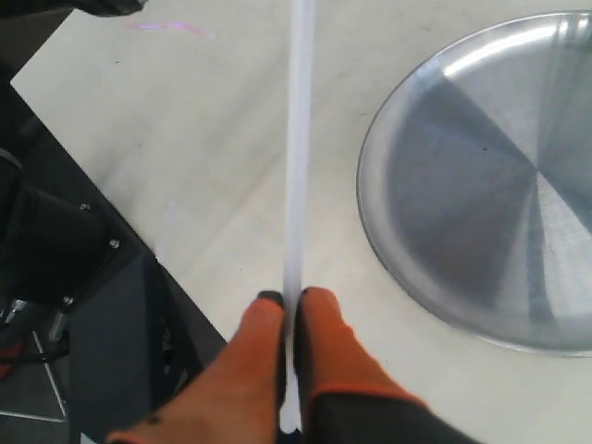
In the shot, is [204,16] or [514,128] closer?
[514,128]

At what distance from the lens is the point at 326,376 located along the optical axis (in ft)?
0.251

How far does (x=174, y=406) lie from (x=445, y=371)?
0.279 meters

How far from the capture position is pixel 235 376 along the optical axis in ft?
0.249

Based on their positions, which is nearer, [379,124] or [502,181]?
[502,181]

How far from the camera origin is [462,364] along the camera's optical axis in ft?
0.994

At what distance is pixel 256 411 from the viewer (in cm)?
6.6

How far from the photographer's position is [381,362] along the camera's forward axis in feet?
1.069

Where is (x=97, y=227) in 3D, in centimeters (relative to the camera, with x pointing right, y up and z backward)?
(-19.6, -2.4, -45.7)

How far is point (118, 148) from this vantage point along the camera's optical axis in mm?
556

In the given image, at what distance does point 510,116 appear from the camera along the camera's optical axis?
356 mm

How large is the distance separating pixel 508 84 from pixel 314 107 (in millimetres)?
171

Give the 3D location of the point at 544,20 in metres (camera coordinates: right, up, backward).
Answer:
(0.197, 0.144, -0.363)

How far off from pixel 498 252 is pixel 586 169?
83 millimetres

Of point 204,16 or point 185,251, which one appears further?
point 204,16

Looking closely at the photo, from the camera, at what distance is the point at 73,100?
64.7 centimetres

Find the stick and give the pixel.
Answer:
[299, 166]

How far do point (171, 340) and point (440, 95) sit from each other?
345mm
